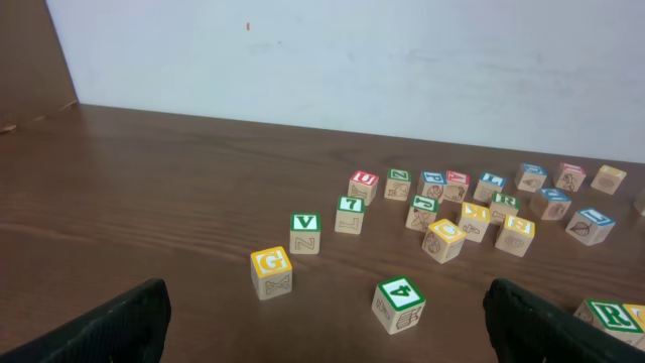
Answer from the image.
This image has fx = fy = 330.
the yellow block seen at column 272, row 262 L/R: left
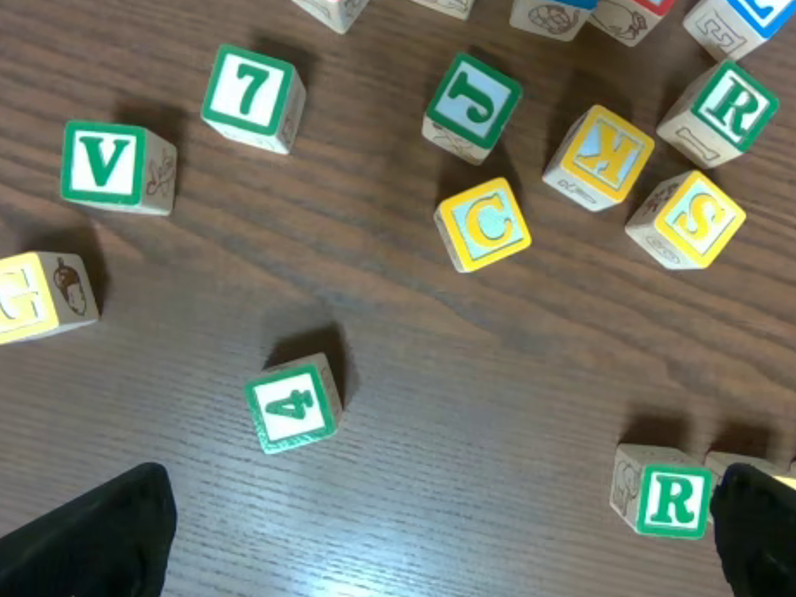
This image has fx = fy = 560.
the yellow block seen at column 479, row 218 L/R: right
